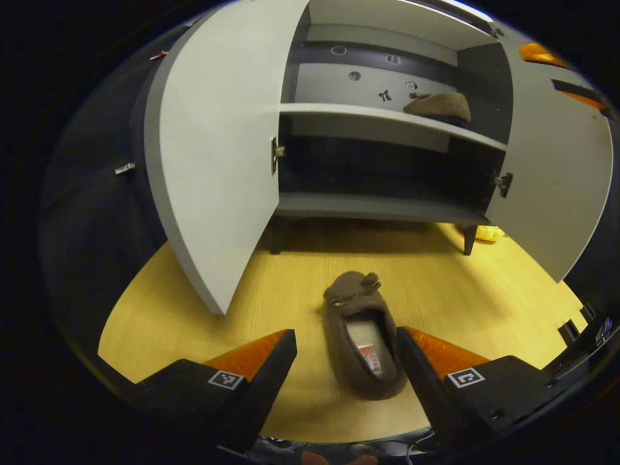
The nearer to the camera, of point <351, 82> and the wooden floor near <480, 290>, is the wooden floor near <480, 290>.
The distance between the camera and the shoe cabinet near <376, 206> comes out to 372 mm.
The distance between the lens and point <336, 135> is 541 mm.
The photo places point <493, 343> at a depth of 195 mm.
Relative to the camera, point <189, 272> sits at a depth of 133 mm.
distance from the wooden floor near <480, 290> to the shoe cabinet near <376, 206> is roughly 309 mm
